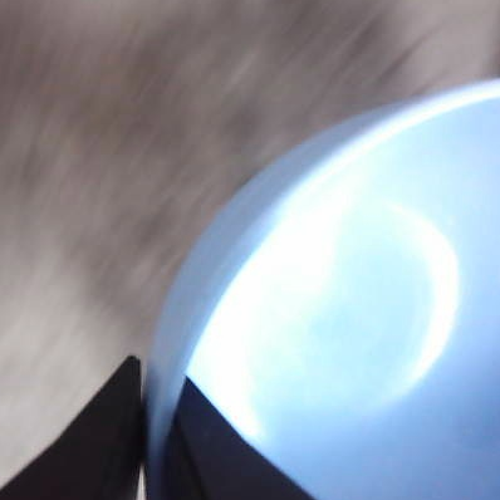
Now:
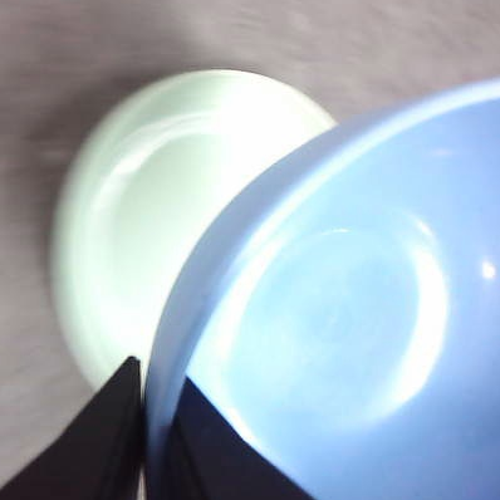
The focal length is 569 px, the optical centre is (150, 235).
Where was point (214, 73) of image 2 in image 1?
out of view
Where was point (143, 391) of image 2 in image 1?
on the gripper
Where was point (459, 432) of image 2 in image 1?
out of view
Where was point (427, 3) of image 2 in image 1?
out of view
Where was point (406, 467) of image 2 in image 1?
out of view
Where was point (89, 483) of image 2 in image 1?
on the gripper
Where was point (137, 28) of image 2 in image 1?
out of view
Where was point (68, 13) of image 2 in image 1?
out of view
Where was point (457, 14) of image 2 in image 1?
out of view
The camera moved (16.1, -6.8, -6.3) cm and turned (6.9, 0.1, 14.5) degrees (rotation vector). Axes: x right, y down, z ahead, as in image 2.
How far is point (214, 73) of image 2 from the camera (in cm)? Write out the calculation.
In image 1: out of view, so can't triangulate
Depth ≈ 31.1 cm
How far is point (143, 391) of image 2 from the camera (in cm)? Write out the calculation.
In image 1: it moves with the camera, so can't triangulate
Depth ≈ 10.8 cm
